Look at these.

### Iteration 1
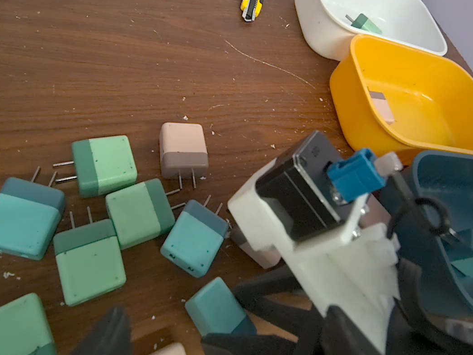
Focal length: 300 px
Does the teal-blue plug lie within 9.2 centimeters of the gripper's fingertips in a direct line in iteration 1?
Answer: Nope.

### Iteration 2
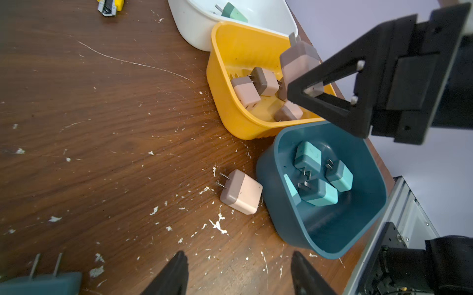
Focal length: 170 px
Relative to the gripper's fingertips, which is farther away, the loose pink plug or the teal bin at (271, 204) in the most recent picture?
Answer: The teal bin.
